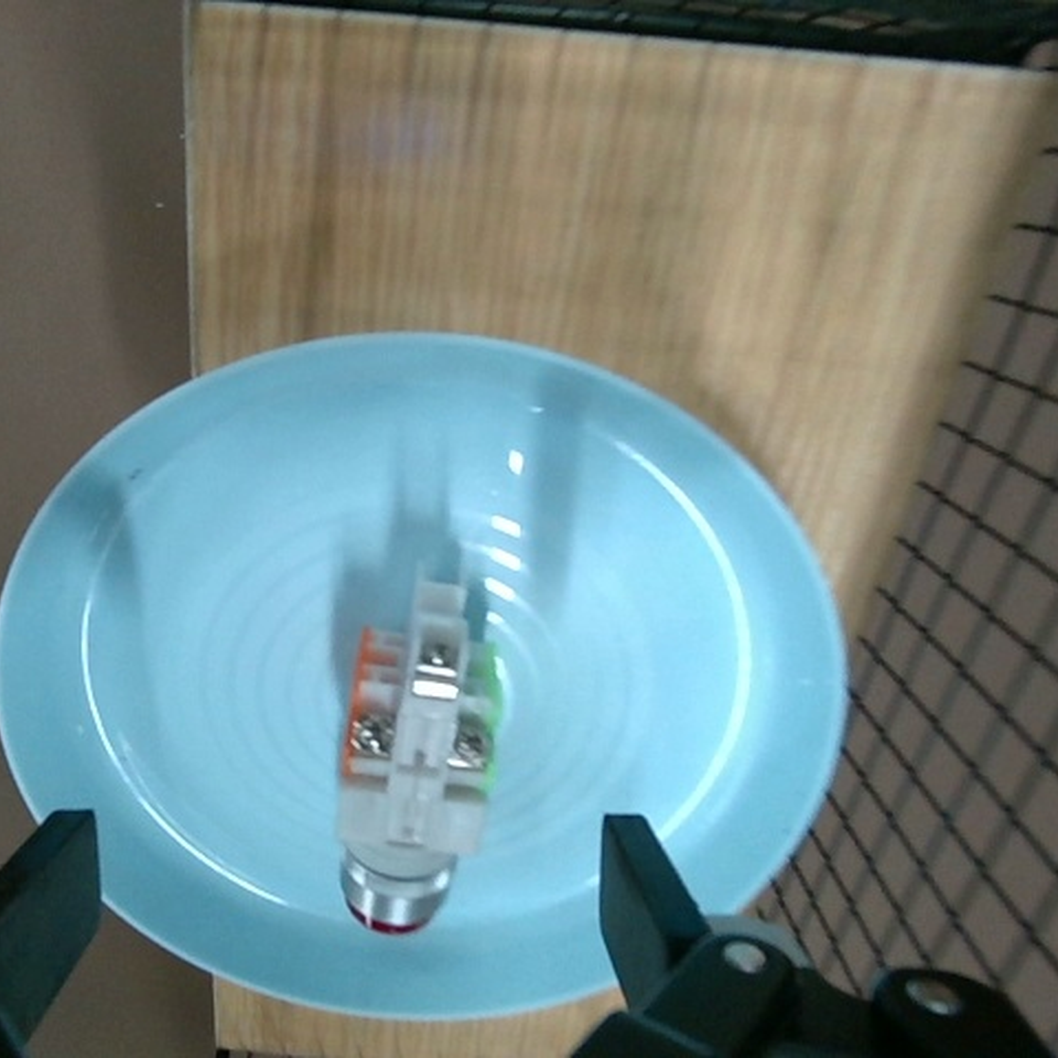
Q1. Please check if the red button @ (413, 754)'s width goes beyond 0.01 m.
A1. yep

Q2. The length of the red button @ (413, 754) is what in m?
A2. 0.084 m

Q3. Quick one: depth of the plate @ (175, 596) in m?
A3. 0.194 m

